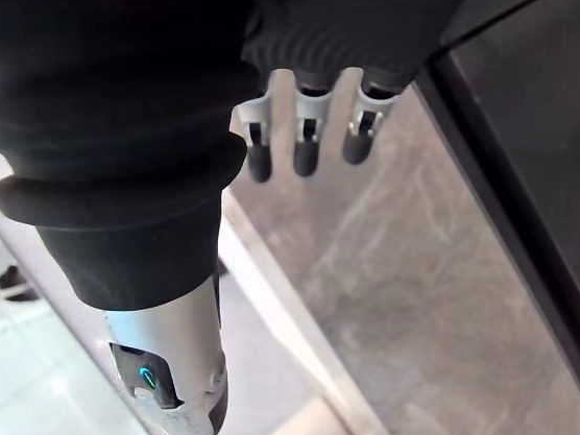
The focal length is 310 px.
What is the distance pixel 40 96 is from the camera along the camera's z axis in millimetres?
33

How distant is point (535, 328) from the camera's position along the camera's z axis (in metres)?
0.235

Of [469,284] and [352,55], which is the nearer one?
[352,55]

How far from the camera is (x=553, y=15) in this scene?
0.909ft

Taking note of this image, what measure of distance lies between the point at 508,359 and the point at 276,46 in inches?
10.73

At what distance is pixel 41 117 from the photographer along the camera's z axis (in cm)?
3.4

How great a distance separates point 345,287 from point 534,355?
0.532 ft

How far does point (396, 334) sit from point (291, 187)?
4.89 inches

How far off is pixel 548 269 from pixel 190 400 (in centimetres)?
28.6

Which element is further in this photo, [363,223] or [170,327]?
[363,223]

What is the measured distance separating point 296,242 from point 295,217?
1.7 cm

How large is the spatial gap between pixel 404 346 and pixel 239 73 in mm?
217

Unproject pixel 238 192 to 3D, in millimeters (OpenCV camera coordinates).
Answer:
(-33, -16, 199)

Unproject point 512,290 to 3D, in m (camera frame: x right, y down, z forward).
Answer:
(0.170, 0.056, 0.234)

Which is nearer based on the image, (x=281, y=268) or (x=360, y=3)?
(x=360, y=3)

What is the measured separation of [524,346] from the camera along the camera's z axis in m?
0.231

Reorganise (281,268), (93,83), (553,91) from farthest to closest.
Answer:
(553,91) > (281,268) > (93,83)

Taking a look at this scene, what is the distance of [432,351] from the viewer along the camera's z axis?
0.216 meters

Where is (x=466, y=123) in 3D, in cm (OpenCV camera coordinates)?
(13.9, -7.3, 24.2)

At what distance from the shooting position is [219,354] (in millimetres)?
78

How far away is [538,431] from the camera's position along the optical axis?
0.227m

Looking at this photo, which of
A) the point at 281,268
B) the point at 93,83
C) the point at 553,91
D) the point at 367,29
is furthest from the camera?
the point at 553,91

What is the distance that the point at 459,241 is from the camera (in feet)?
0.751
